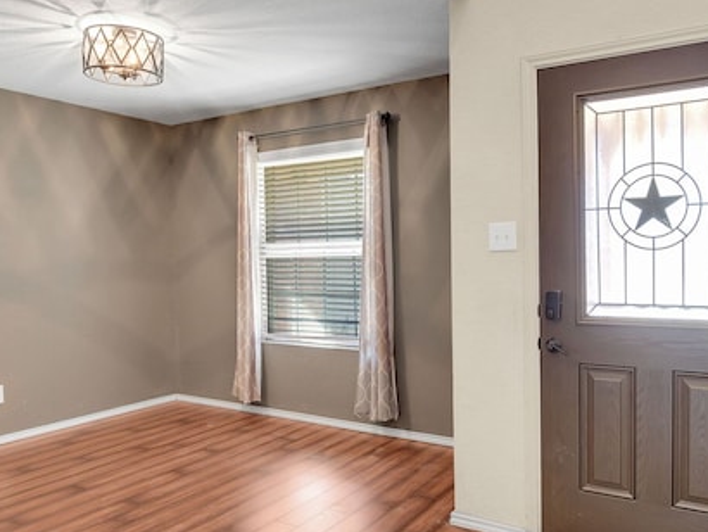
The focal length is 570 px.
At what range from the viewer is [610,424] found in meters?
2.31

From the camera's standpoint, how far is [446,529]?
8.68 ft

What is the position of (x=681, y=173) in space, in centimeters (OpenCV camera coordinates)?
(130, -37, 215)

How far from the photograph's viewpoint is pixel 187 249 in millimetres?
5274

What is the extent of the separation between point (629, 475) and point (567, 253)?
3.15 ft

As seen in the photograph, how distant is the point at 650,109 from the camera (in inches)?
87.1

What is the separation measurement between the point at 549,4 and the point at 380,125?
176 centimetres

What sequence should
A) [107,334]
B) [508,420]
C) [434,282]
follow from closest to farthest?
[508,420]
[434,282]
[107,334]

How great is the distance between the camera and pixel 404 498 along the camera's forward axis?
9.90 feet

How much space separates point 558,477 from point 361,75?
2.81 m

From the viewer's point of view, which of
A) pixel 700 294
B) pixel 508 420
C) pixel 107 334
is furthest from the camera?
pixel 107 334

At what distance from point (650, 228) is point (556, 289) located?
0.45m

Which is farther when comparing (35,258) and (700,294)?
(35,258)

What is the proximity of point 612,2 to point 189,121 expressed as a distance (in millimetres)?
3907

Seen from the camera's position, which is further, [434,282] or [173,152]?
[173,152]

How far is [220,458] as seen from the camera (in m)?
3.74

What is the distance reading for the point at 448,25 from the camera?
9.86 ft

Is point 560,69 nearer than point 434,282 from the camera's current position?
Yes

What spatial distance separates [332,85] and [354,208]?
0.91 meters

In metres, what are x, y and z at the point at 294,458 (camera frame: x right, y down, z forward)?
(-0.37, 1.24, 3.71)

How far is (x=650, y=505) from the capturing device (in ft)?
7.30

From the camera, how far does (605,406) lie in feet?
7.62

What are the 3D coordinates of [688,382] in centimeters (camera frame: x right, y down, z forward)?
(133, 46, 215)
